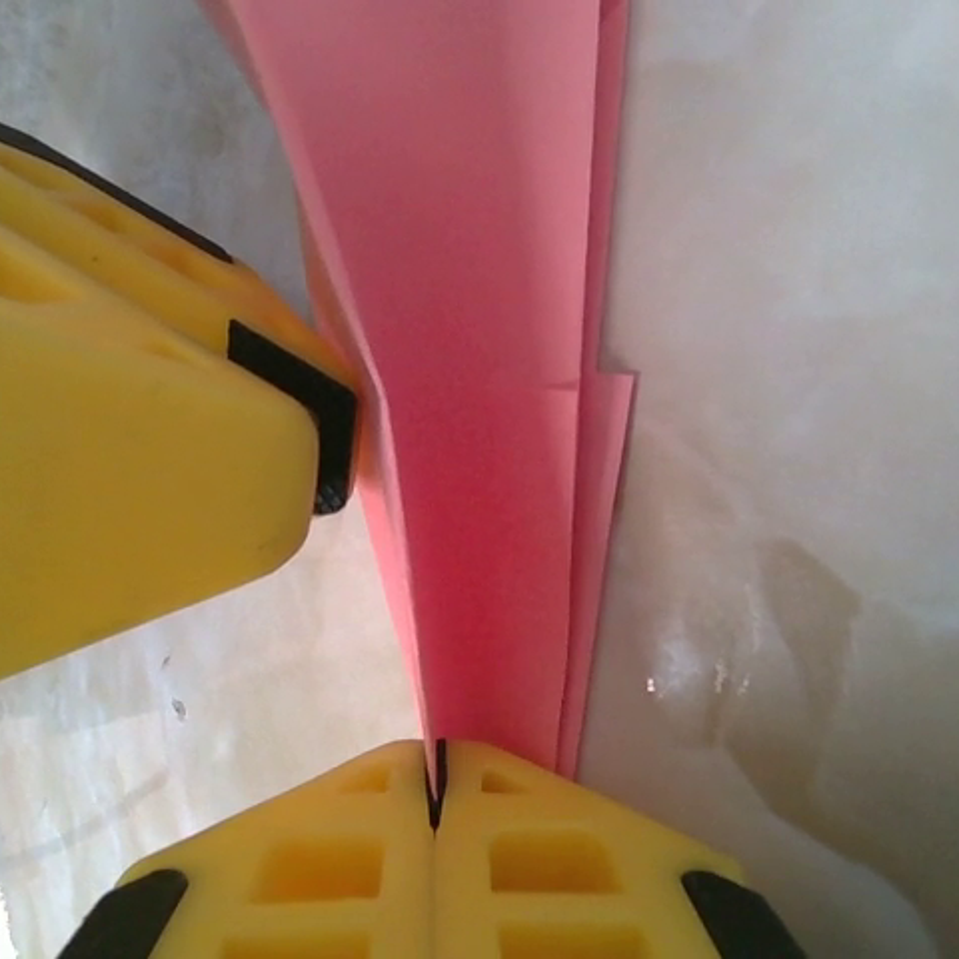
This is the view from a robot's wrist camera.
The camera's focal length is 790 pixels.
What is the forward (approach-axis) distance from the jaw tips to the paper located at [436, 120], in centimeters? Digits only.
3.9
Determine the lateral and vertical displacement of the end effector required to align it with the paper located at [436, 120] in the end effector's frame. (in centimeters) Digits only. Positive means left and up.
(+0.0, +7.1)
